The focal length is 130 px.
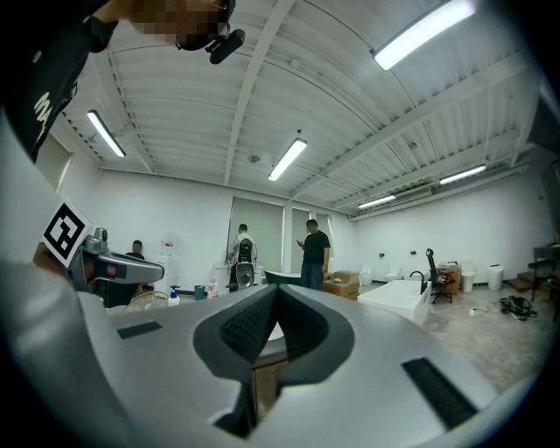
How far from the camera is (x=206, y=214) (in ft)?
9.634

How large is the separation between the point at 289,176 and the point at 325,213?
218.0cm

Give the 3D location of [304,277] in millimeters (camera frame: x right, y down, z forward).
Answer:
(426, 1093, 2407)

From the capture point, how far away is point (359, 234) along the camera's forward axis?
4.768 meters

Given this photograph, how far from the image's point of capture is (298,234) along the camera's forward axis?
401.2 centimetres

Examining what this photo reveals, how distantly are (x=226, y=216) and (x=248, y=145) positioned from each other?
5.887 feet

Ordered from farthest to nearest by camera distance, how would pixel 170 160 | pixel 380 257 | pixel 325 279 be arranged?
pixel 380 257
pixel 325 279
pixel 170 160

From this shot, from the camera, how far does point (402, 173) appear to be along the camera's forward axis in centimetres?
236.6

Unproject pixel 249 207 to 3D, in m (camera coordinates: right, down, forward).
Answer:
(-0.876, -0.359, 3.551)

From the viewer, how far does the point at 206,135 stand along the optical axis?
176.0cm

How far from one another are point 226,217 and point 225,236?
1.569 ft

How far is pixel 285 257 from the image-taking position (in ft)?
11.818

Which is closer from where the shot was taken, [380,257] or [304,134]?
[304,134]

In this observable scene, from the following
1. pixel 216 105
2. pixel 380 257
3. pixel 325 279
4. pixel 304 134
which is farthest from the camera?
pixel 380 257

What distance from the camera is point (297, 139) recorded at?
1569 millimetres

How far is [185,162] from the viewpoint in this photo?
2.381 meters

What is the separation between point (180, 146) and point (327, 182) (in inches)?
130.40

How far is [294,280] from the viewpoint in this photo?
283.8cm

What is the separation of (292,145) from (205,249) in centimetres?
279.1

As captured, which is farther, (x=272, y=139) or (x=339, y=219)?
(x=339, y=219)

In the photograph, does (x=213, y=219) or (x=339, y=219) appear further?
(x=339, y=219)

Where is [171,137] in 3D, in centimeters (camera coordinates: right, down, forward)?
(-189.2, -143.3, 166.3)

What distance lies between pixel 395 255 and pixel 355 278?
210.4 centimetres
